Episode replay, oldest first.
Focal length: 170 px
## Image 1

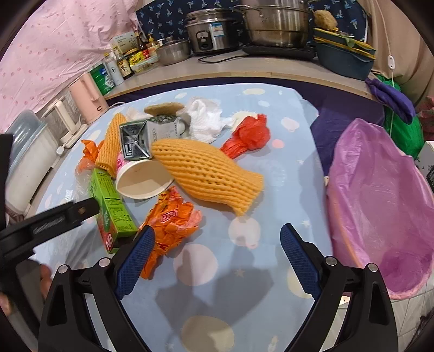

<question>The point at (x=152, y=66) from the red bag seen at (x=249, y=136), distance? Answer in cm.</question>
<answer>87.0</answer>
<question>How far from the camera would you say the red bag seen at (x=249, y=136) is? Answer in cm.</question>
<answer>21.1</answer>
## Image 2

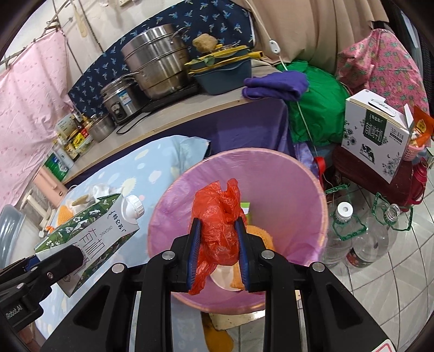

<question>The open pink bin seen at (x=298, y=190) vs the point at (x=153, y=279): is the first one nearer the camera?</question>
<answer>no</answer>
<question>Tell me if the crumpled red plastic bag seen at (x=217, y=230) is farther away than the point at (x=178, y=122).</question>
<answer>no</answer>
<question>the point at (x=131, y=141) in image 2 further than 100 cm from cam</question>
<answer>no</answer>
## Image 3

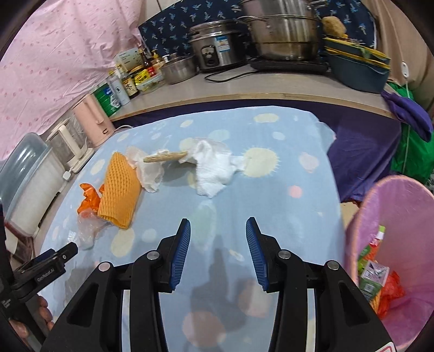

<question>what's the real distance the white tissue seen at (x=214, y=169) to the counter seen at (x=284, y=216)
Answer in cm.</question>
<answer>11.4</answer>
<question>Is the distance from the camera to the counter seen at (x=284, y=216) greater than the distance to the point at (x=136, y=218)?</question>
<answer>no</answer>
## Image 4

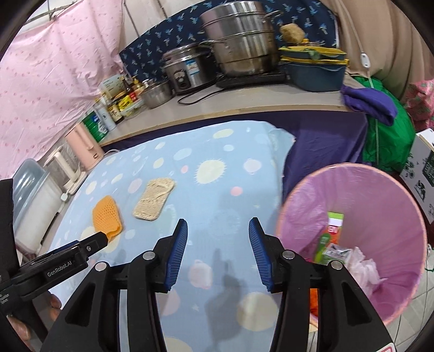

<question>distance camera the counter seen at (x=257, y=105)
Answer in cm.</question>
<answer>42.1</answer>
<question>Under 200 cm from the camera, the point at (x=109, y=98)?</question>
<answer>yes</answer>
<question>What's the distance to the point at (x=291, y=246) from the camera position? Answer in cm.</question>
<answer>21.0</answer>
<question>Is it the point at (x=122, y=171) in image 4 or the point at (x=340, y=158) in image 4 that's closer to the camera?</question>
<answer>point at (x=122, y=171) in image 4</answer>
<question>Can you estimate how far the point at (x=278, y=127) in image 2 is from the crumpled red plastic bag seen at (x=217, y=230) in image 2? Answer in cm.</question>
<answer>58.2</answer>
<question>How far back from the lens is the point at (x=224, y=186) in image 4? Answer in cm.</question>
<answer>29.4</answer>
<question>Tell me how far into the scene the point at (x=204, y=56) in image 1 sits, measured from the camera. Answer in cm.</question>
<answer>64.5</answer>
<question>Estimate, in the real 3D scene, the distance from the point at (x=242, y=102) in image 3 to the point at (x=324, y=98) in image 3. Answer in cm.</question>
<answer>21.4</answer>
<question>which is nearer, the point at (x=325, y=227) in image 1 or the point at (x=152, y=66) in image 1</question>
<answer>point at (x=325, y=227) in image 1</answer>
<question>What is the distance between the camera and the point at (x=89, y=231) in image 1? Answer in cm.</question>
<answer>20.2</answer>
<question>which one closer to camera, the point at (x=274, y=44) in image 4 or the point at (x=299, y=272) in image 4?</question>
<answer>point at (x=299, y=272) in image 4</answer>
